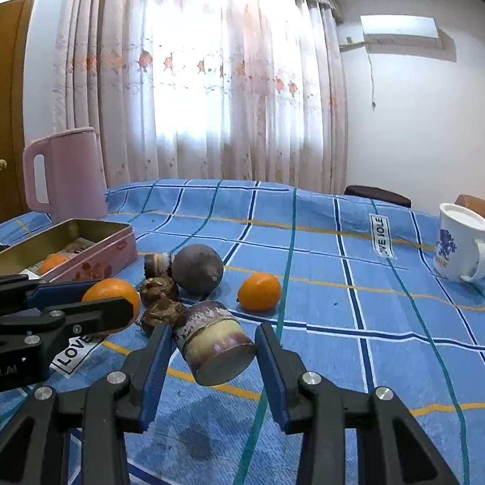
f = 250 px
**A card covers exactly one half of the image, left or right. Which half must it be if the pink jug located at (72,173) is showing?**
Right

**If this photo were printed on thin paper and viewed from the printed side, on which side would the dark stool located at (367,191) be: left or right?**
Right

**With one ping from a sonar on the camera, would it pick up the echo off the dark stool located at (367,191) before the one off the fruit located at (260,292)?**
No

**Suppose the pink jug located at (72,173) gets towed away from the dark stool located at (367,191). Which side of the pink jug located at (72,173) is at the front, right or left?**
Left

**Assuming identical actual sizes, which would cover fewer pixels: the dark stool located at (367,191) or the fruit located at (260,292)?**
The dark stool

